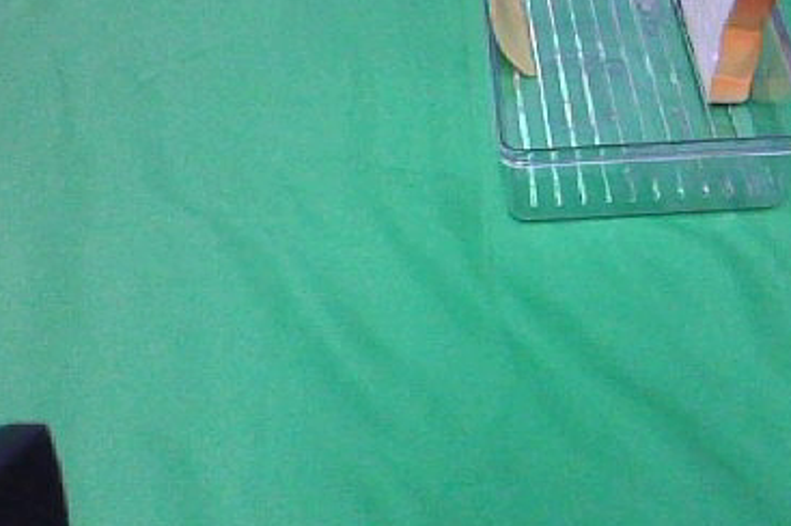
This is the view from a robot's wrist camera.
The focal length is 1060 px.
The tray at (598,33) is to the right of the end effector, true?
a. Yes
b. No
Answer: a. Yes
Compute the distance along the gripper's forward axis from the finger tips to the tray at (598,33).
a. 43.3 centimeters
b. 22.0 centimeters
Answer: a. 43.3 centimeters
